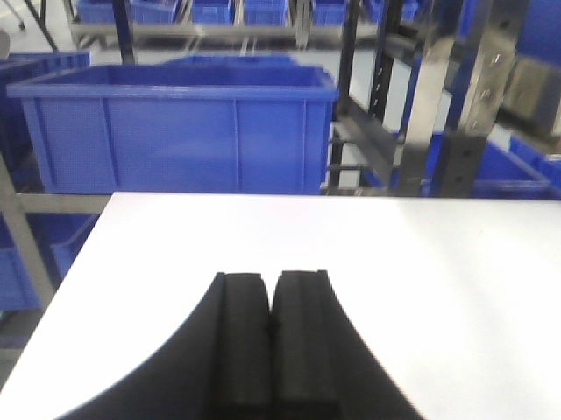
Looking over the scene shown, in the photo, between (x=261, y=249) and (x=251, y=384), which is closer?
(x=251, y=384)

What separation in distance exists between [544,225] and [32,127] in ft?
2.320

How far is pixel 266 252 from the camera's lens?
494mm

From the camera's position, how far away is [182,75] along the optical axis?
3.054 feet

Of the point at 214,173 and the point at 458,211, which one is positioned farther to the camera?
the point at 214,173

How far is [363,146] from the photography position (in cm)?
102.9

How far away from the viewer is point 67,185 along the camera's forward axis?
0.675 m

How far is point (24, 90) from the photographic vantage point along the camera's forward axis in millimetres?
610

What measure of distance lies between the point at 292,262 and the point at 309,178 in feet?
0.679

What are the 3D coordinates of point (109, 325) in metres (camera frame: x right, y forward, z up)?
(-0.151, 0.409, -0.127)

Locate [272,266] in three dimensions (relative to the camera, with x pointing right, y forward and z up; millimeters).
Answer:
(2, 476, -84)

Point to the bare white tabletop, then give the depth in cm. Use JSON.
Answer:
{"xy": [421, 263], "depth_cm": 48.2}

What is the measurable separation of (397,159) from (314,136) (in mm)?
143

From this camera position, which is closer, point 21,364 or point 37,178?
point 21,364

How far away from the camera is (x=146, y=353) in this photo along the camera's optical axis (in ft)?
1.262

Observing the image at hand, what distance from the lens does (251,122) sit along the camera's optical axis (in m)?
0.622

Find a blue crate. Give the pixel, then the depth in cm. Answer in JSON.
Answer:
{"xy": [175, 132], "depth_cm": 63.1}

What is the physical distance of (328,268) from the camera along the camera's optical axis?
0.474 meters

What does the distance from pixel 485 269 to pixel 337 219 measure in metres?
0.172
